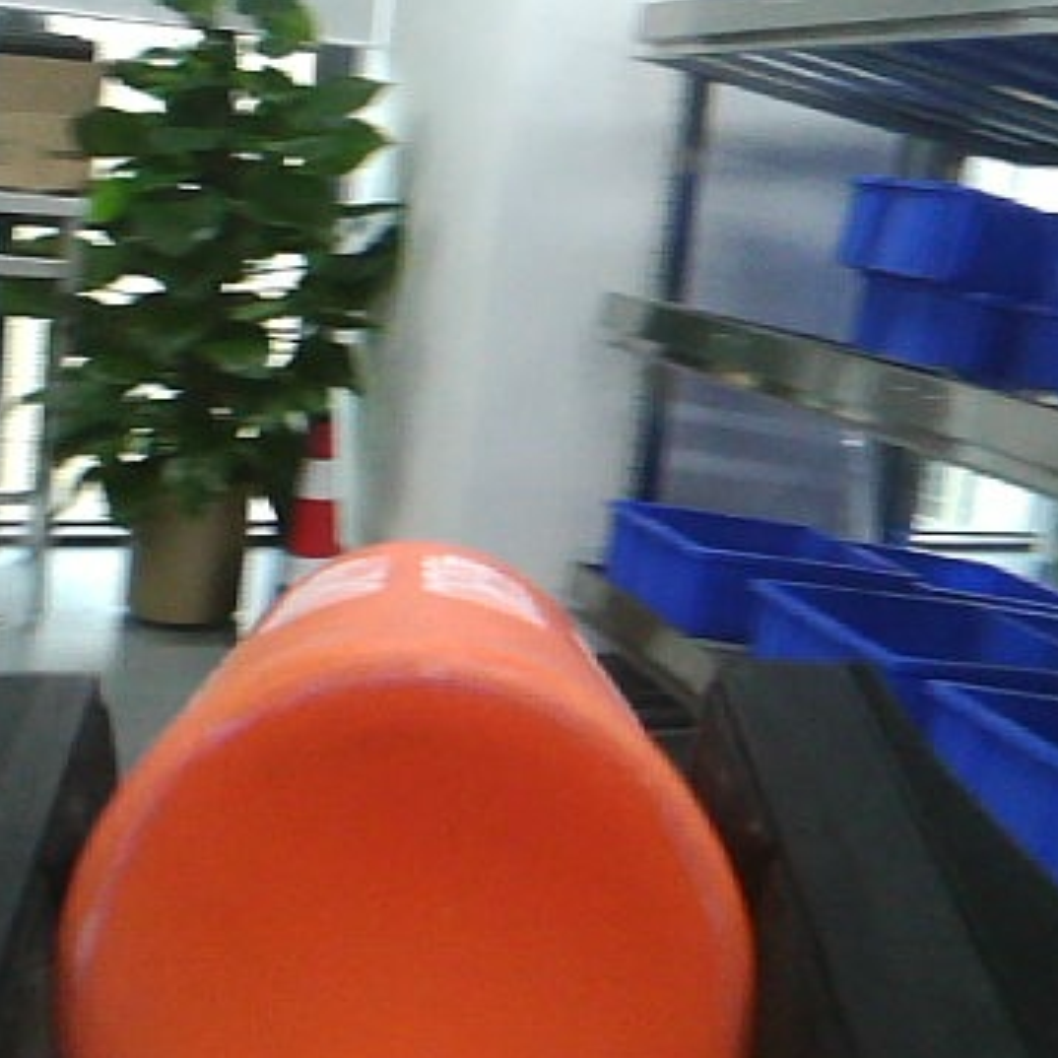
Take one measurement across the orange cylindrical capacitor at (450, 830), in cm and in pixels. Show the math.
Physical size ≈ 3.7 cm
Edges: (93, 830), (713, 830)
Apparent size = 713 − 93 = 620 px
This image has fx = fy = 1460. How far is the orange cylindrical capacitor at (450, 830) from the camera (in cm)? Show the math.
Distance from the camera = focal length × physical size ÷ apparent size = 1460 × 3.7 ÷ 620 = 8.7 cm
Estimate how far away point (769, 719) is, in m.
0.098
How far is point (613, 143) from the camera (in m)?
2.694
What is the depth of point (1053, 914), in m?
0.080
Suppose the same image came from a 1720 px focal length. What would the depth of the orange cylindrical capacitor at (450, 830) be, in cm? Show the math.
Distance from the camera = focal length × physical size ÷ apparent size = 1720 × 3.7 ÷ 620 = 10.3 cm
